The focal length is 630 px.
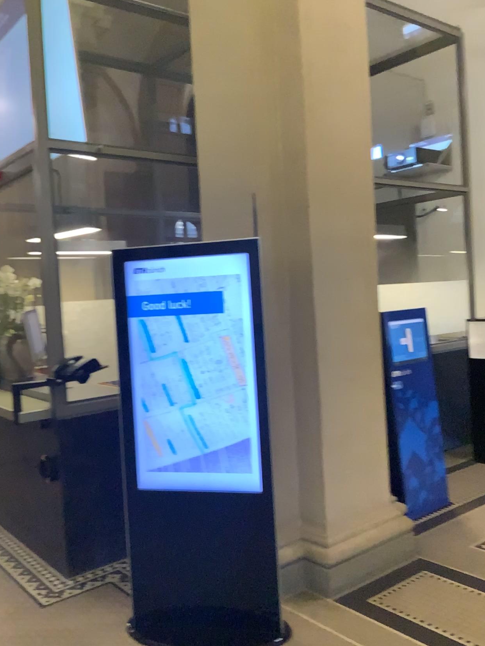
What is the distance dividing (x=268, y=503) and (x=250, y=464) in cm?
19

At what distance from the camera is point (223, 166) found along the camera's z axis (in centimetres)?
344

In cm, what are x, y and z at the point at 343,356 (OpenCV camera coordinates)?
(56, 19, 343)

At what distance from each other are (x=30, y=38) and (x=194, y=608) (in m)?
3.18

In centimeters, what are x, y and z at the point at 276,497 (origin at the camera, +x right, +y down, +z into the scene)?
(18, 92, 332)

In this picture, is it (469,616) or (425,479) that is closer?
(469,616)

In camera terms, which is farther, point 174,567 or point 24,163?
point 24,163

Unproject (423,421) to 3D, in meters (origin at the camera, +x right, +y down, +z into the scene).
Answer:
(1.22, 0.66, 4.21)

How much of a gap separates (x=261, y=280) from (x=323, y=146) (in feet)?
2.55

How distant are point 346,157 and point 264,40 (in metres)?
0.77

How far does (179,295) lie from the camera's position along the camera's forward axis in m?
2.94

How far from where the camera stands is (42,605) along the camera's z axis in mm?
3287

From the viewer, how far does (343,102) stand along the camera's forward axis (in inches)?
130

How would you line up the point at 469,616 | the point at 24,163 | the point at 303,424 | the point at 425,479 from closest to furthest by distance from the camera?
1. the point at 469,616
2. the point at 303,424
3. the point at 24,163
4. the point at 425,479

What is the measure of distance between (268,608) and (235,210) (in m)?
2.01

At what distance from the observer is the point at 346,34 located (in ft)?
10.7

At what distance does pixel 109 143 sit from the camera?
4.12 m

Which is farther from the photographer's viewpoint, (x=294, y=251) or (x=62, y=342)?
(x=62, y=342)

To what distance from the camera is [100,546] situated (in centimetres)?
370

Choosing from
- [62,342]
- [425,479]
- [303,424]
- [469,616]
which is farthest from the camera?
[425,479]

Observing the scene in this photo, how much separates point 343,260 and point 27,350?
6.21 feet

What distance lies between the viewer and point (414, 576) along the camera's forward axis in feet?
10.9

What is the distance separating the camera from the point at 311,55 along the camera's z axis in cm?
324
